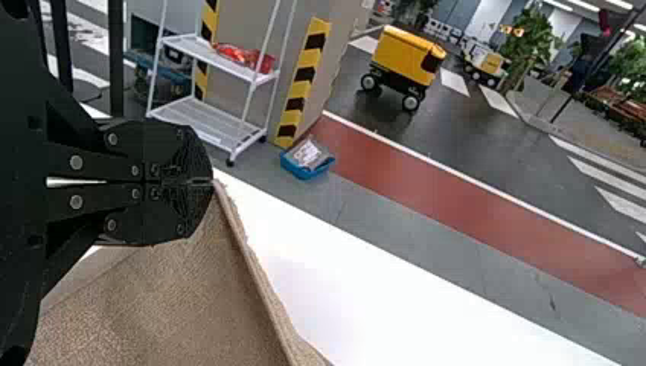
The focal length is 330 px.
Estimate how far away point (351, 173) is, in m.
2.200
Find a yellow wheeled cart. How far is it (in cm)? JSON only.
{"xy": [404, 58], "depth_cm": 354.8}
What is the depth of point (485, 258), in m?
1.906
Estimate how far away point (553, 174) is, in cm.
374.0
